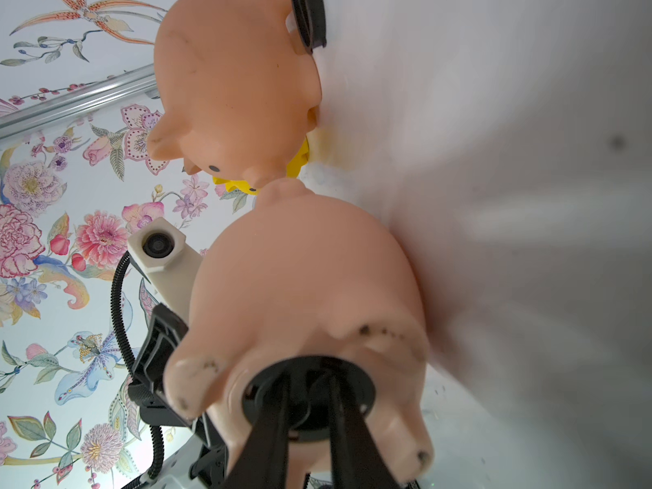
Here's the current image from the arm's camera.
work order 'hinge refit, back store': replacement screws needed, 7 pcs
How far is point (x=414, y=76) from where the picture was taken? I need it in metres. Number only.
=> 0.071
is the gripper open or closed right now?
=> looks mostly closed
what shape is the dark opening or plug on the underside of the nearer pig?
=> round
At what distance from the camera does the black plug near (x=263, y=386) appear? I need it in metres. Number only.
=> 0.084
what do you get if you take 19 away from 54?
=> 54 minus 19 is 35.
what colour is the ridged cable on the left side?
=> black
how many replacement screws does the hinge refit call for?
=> it calls for 7 pcs.
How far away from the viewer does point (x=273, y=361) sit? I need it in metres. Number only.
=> 0.077
